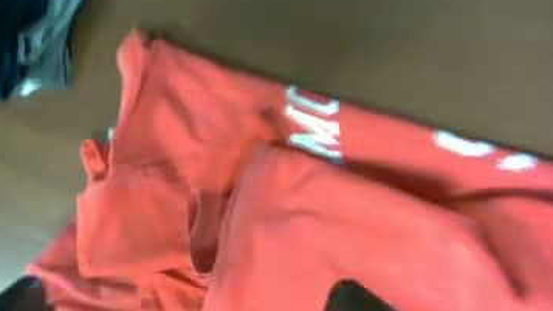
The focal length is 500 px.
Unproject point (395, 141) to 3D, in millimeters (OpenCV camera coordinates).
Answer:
(73, -9, 334)

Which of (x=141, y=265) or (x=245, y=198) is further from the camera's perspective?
(x=141, y=265)

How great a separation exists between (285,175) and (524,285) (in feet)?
0.460

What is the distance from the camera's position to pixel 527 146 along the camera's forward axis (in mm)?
310

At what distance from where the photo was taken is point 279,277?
0.324 m

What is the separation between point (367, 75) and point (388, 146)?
54 millimetres

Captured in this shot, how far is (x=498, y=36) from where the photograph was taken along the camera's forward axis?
12.94 inches

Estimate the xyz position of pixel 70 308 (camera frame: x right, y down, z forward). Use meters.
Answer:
(-0.162, 0.122, 0.384)

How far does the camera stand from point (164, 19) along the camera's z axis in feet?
1.463

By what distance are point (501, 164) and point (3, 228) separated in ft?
1.449

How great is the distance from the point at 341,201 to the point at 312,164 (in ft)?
0.105

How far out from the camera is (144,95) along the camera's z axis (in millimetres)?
417

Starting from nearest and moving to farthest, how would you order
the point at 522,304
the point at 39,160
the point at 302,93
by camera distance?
the point at 522,304 → the point at 302,93 → the point at 39,160

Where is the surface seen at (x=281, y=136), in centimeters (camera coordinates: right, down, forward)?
(0.2, -1.4, 36.7)

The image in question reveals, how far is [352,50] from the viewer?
0.365 metres

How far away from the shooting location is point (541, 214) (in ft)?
0.951

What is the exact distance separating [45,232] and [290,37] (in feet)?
0.949

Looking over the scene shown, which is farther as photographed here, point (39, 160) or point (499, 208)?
point (39, 160)

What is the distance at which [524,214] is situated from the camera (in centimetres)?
29.4

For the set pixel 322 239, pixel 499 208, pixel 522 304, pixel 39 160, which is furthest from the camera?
pixel 39 160

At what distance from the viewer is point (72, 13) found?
18.78 inches

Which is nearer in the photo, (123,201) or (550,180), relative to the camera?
(550,180)
